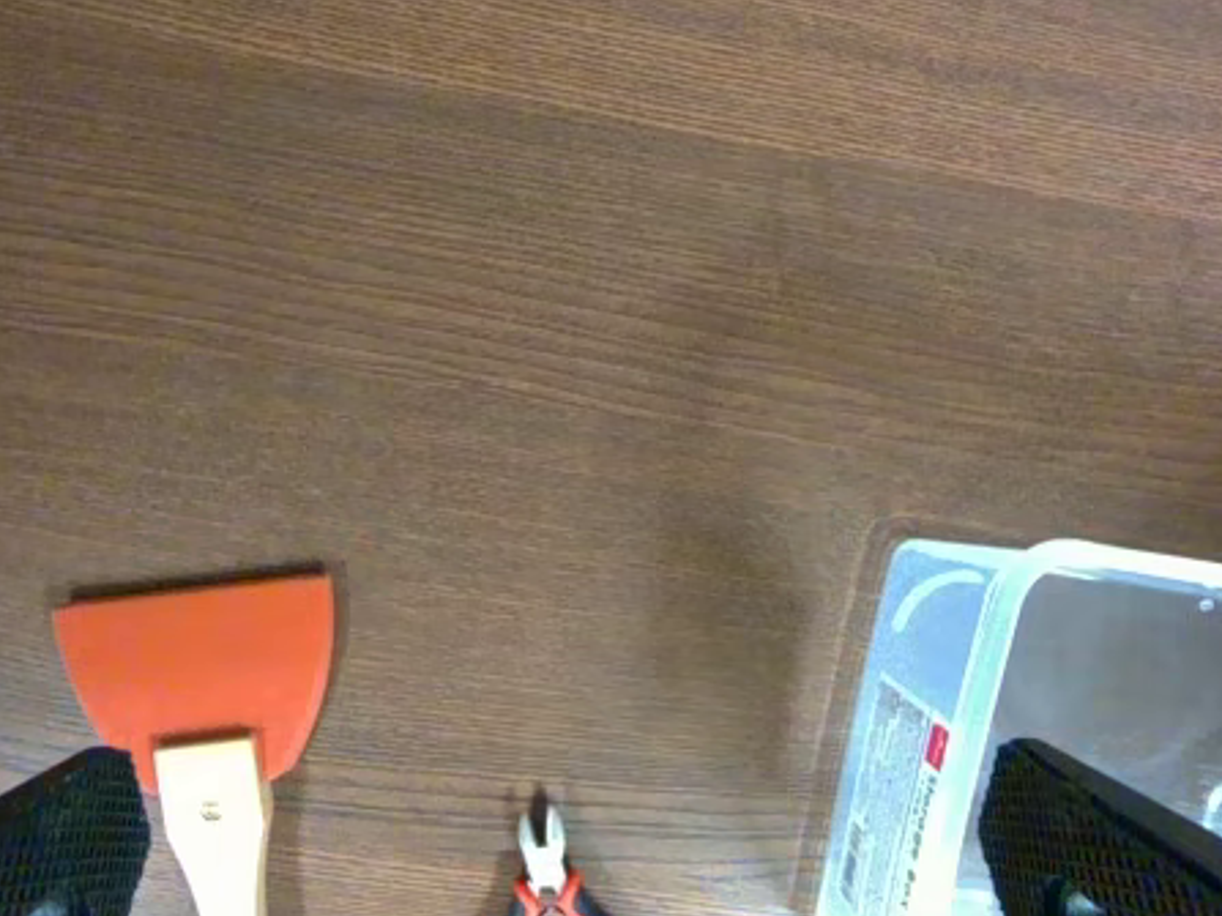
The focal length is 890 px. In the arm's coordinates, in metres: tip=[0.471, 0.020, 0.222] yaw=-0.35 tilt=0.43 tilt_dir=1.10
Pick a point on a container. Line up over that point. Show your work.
Container: at (1204, 671)
Spot straight below the gripper: (534, 550)
Offset right in the image ~ 0.262 m
Offset up in the image ~ -0.048 m
Image right, in the arm's axes = (cos(yaw), sin(yaw)) = (cos(-0.35), sin(-0.35)) = (0.939, -0.343)
Image up, in the arm's axes = (-sin(yaw), cos(yaw)) = (0.343, 0.939)
Move = offset right * image right + offset up * image up = 0.262 * (0.939, -0.343) + (-0.048) * (0.343, 0.939) = (0.230, -0.135) m
Goal = tip + move = (0.471, 0.020) + (0.230, -0.135) = (0.701, -0.115) m
Distance to move = sqrt(0.230**2 + (-0.135)**2) = 0.267 m
Lined up already (within 0.02 m)? 0.267 >= 0.02, so no
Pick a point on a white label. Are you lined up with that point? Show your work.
White label: at (906, 734)
Spot straight below the gripper: (534, 550)
Offset right in the image ~ 0.118 m
Offset up in the image ~ -0.053 m
Image right, in the arm's axes = (cos(yaw), sin(yaw)) = (cos(-0.35), sin(-0.35)) = (0.939, -0.343)
Image up, in the arm's axes = (-sin(yaw), cos(yaw)) = (0.343, 0.939)
Move = offset right * image right + offset up * image up = 0.118 * (0.939, -0.343) + (-0.053) * (0.343, 0.939) = (0.093, -0.090) m
Goal = tip + move = (0.471, 0.020) + (0.093, -0.090) = (0.564, -0.070) m
Distance to move = sqrt(0.093**2 + (-0.090)**2) = 0.129 m
Lined up (within 0.02 m)? 0.129 >= 0.02, so no
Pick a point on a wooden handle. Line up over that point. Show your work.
Wooden handle: at (214, 788)
Spot straight below the gripper: (534, 550)
Offset right in the image ~ -0.112 m
Offset up in the image ~ -0.082 m
Image right, in the arm's axes = (cos(yaw), sin(yaw)) = (cos(-0.35), sin(-0.35)) = (0.939, -0.343)
Image up, in the arm's axes = (-sin(yaw), cos(yaw)) = (0.343, 0.939)
Move = offset right * image right + offset up * image up = -0.112 * (0.939, -0.343) + (-0.082) * (0.343, 0.939) = (-0.133, -0.039) m
Goal = tip + move = (0.471, 0.020) + (-0.133, -0.039) = (0.338, -0.019) m
Distance to move = sqrt((-0.133)**2 + (-0.039)**2) = 0.139 m
Lined up already (within 0.02 m)? 0.139 >= 0.02, so no
